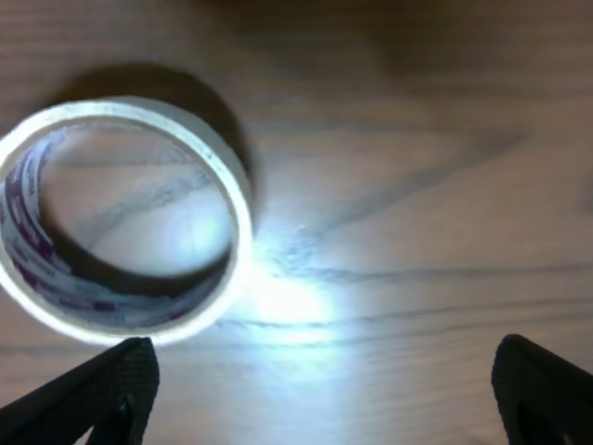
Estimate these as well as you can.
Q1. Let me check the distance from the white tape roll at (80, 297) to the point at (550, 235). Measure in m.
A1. roughly 0.20 m

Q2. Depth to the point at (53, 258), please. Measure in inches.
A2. I'd say 7 in.

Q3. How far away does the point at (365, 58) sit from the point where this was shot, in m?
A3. It's about 0.15 m away.

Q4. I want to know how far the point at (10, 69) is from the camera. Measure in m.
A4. The point at (10, 69) sits about 0.14 m away.

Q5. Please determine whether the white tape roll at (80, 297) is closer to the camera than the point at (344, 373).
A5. yes

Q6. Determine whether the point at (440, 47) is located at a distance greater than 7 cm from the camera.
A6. yes

